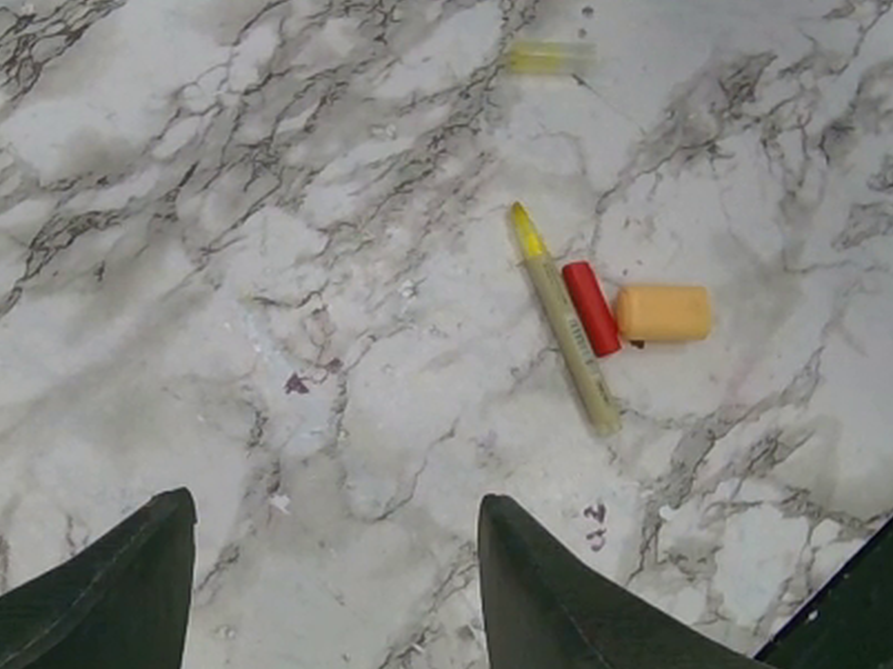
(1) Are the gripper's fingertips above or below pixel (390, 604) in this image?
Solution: above
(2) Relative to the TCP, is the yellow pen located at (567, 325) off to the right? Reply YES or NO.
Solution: YES
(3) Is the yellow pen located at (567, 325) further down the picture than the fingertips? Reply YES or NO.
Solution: NO
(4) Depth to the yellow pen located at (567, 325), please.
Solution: 14.4 inches
